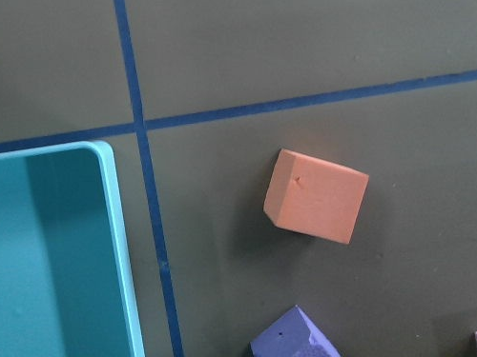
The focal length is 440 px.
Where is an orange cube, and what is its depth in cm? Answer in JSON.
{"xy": [316, 196], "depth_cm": 36.2}
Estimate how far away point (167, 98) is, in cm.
41.1
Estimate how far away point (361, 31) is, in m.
0.412
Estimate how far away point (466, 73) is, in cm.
41.8
